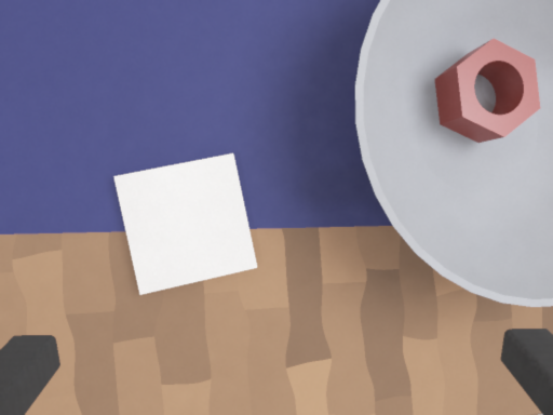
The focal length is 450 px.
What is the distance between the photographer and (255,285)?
0.21m

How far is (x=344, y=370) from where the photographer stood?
0.22m

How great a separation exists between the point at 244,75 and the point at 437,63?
9.4cm

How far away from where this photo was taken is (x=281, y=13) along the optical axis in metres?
0.21

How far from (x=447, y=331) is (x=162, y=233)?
0.486ft

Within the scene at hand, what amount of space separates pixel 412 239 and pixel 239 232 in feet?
0.25

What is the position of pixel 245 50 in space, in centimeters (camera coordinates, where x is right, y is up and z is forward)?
(-1.4, 7.3, 21.2)

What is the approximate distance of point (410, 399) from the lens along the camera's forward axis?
22.6 centimetres

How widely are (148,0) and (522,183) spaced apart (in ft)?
0.66

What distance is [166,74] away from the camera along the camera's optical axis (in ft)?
0.68

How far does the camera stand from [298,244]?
0.22m

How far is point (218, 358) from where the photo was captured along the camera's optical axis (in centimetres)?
21.1

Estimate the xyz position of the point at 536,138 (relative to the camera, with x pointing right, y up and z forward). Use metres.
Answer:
(0.131, 0.035, 0.230)

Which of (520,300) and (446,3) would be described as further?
(446,3)

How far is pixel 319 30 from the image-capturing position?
21.7 centimetres

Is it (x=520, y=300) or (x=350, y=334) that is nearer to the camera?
(x=520, y=300)
